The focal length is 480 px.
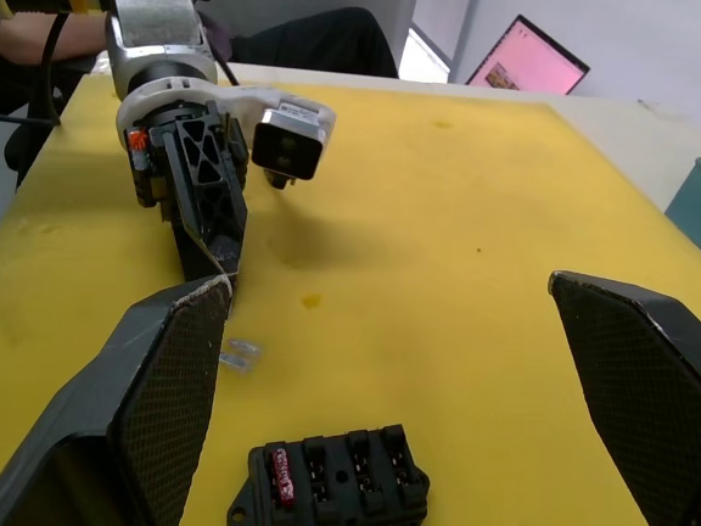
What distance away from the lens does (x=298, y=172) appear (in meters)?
0.289

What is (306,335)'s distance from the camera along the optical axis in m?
0.255

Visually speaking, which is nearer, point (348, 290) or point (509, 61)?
point (348, 290)

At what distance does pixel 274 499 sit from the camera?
0.171 meters

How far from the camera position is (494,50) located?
3.602 feet

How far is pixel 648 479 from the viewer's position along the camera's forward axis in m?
0.074

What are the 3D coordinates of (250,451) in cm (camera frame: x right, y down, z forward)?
(-4.1, 7.7, 19.7)

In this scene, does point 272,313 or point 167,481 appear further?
point 272,313

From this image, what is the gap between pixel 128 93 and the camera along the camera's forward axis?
26.4cm

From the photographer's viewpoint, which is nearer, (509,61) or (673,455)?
(673,455)

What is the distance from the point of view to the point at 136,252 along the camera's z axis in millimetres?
277

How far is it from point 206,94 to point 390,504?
213mm

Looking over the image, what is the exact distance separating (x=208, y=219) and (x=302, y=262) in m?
0.087

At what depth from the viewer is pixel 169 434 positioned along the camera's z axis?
71 mm

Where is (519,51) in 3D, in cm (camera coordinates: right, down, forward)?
(37.2, -46.4, 102.7)

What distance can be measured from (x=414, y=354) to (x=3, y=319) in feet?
0.676

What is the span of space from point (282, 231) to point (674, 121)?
62.1 centimetres
